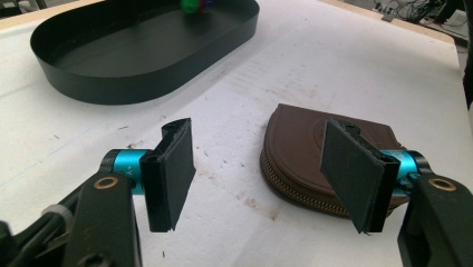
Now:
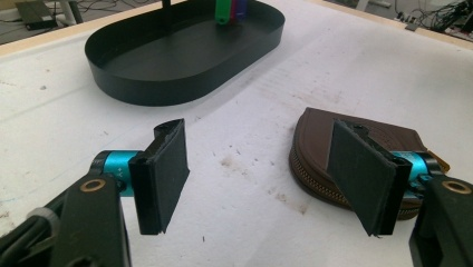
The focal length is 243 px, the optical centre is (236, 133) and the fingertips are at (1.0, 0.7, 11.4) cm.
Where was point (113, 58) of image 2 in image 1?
[69, 51]
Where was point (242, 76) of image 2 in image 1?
[213, 69]
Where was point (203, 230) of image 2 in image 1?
[164, 244]
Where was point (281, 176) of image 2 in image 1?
[251, 179]
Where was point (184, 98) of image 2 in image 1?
[149, 95]
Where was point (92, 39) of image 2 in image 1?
[41, 29]
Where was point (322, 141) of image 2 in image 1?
[295, 139]
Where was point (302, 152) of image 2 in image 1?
[272, 152]
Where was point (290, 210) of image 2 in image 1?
[260, 217]
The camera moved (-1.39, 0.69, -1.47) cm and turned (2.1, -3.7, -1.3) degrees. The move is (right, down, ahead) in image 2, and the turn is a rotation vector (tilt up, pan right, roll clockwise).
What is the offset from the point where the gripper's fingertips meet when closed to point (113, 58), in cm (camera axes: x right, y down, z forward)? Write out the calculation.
Same point in image 1: (69, 51)
Lens distortion: small
With the camera's turn undone = (69, 51) rotated by (-2.1, 3.7, 1.3) degrees = (95, 60)
Parallax in x = 95 - 113 = -18 px
Pixels from centre = 95 - 236 = -141 px
Depth = (focal length · move right - pixels from centre · move ahead) / parallax = (243 · (-1.39) - (-141) · (-1.47)) / (-18) = (-337.77 - 207.27) / (-18) = -545.04 / (-18) = 30.3 cm
Right of the camera ≈ -15.5 cm
Down from the camera ≈ -9.5 cm
Offset = (right, down, depth) - fingertips = (-15.5, -9.5, 30.3) - (1.0, 0.7, 11.4) = (-16.5, -10.2, 18.9) cm
Between the fingers? no
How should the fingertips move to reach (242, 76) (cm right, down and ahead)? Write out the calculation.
Same point in image 1: (213, 69)
Lens distortion: small
With the camera's turn undone = (213, 69) rotated by (-2.1, 3.7, 1.3) degrees = (230, 78)
Parallax in x = 230 - 242 = -12 px
Pixels from centre = 230 - 236 = -6 px
Depth = (focal length · move right - pixels from centre · move ahead) / parallax = (243 · (-1.39) - (-6) · (-1.47)) / (-12) = (-337.77 - 8.82) / (-12) = -346.59 / (-12) = 28.9 cm
Right of the camera = (x - centre x) · depth / focal length = (242 - 236) · 28.9 / 243 = 0.7 cm
Down from the camera = (y - centre y) · depth / focal length = (76 - 133) · 28.9 / 243 = -6.8 cm
Offset = (right, down, depth) - fingertips = (0.7, -6.8, 28.9) - (1.0, 0.7, 11.4) = (-0.3, -7.5, 17.5) cm
Between the fingers? no
